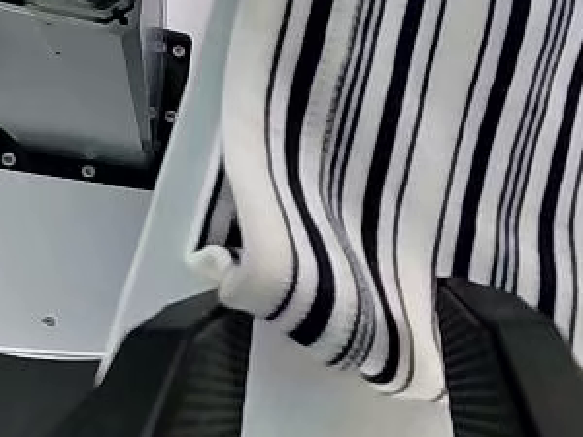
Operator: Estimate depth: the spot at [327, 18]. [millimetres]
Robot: 110 millimetres.
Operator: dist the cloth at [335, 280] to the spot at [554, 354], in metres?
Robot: Just about 0.035 metres.
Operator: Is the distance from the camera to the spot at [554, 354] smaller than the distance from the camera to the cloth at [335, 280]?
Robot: Yes.
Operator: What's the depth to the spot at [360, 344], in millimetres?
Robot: 94 millimetres.
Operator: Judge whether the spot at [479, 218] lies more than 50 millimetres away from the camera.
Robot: Yes.
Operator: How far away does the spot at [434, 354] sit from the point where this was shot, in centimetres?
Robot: I'd say 10.0 centimetres.
